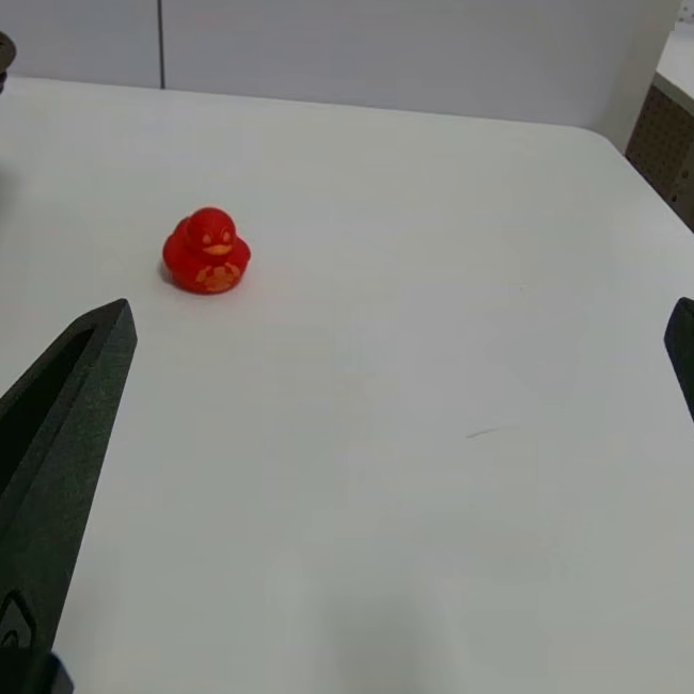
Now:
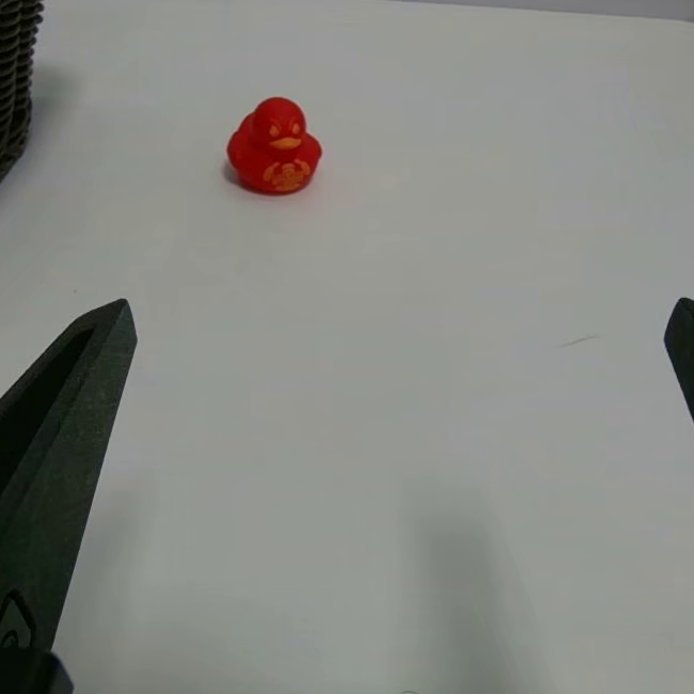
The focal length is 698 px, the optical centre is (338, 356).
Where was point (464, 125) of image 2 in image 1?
[382, 226]
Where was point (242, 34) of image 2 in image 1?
[177, 134]
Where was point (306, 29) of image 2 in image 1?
[237, 129]
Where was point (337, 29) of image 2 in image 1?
[266, 130]
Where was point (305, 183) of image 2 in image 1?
[236, 283]
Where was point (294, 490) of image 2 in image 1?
[222, 582]
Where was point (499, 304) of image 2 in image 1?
[409, 400]
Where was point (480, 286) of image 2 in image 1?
[393, 383]
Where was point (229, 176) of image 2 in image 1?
[163, 276]
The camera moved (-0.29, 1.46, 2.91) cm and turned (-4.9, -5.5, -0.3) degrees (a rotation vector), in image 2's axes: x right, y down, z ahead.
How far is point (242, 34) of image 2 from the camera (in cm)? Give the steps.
In image 1: (177, 134)
Lens distortion: small
Corrected for the turn = (177, 134) rotated by (4.9, 5.5, 0.3) degrees = (244, 70)
Parallax in y = 70 - 34 = 36 px
Pixels from centre = 70 - 356 = -286 px
Depth = (focal length * move down - pixels from centre * move ahead) / parallax = (698 * 1.46 - (-286) * 2.91) / 36 = (1019.08 - (-832.26)) / 36 = 1851.34 / 36 = 51.4 cm
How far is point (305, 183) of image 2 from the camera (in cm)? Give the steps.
In image 1: (236, 283)
Lens distortion: small
Corrected for the turn = (236, 283) rotated by (4.9, 5.5, 0.3) degrees = (303, 223)
Parallax in y = 223 - 183 = 40 px
Pixels from centre = 223 - 356 = -133 px
Depth = (focal length * move down - pixels from centre * move ahead) / parallax = (698 * 1.46 - (-133) * 2.91) / 40 = (1019.08 - (-387.03)) / 40 = 1406.11 / 40 = 35.2 cm
